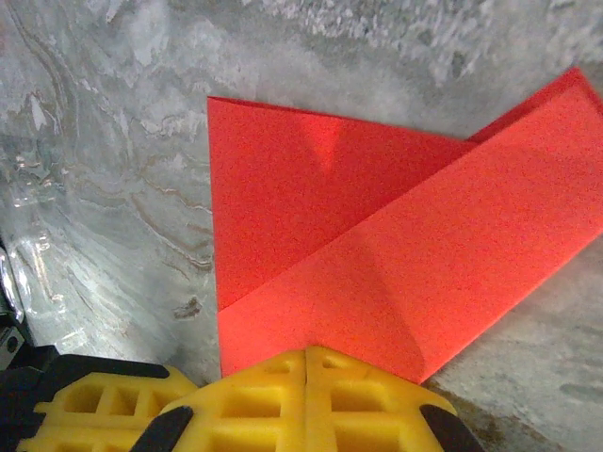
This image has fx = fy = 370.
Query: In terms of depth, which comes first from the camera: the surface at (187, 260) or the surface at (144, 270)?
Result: the surface at (187, 260)
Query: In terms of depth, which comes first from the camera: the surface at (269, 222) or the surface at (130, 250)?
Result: the surface at (269, 222)
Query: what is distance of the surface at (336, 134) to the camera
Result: approx. 2.8 in
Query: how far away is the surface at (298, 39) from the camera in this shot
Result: approx. 2.8 in
